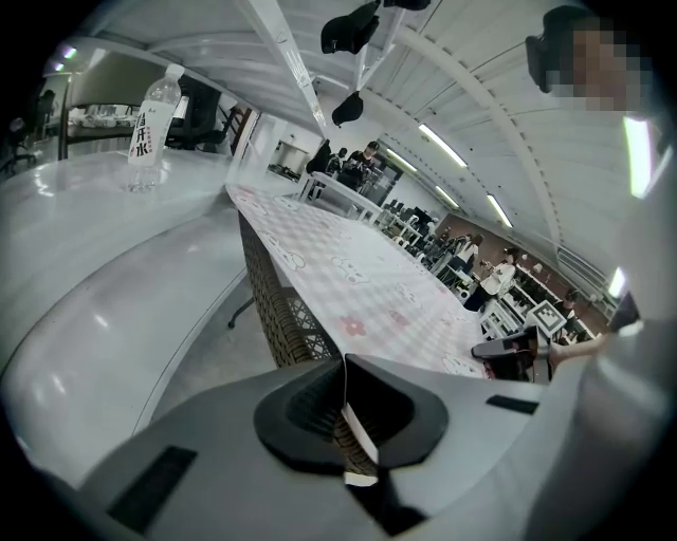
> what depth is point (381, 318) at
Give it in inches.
9 in
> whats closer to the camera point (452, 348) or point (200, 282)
Point (452, 348)
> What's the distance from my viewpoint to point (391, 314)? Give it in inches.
10 in
